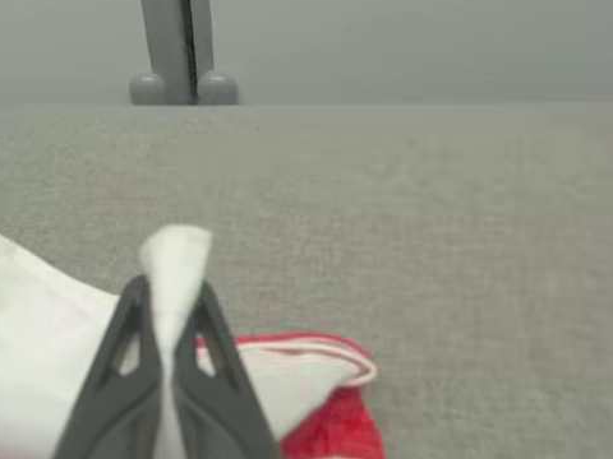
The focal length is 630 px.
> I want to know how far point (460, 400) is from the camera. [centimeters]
19 centimeters
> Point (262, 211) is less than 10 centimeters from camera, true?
no
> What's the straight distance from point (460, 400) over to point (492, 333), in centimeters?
3 centimeters
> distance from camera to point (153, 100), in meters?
0.62 meters
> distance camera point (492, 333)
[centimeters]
21 centimeters
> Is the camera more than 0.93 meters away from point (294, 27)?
no
